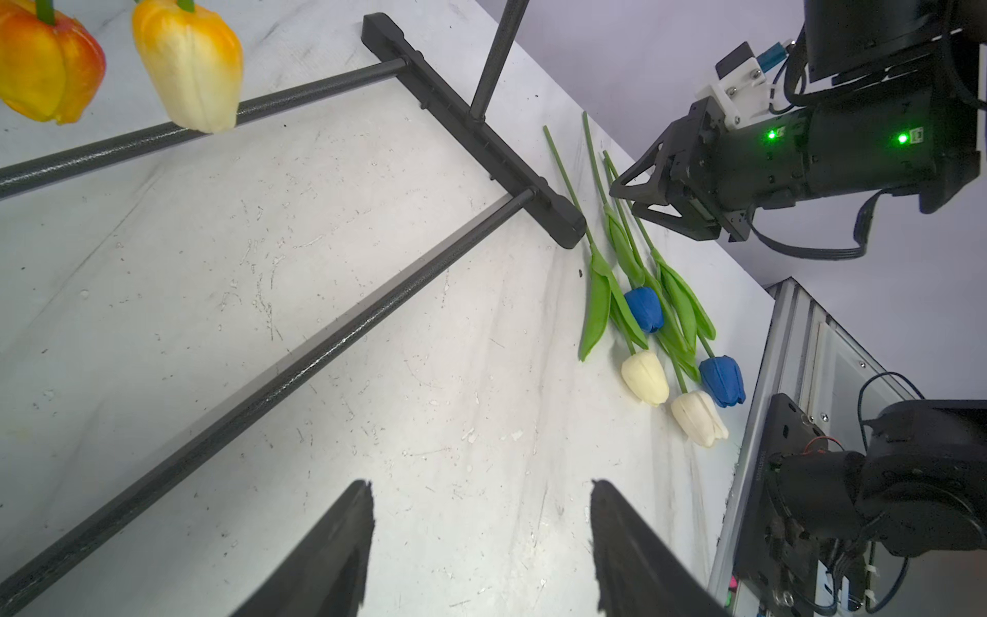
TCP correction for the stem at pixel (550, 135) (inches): 3.2 to the right, 2.7 up
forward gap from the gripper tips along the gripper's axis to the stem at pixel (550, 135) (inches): 16.2
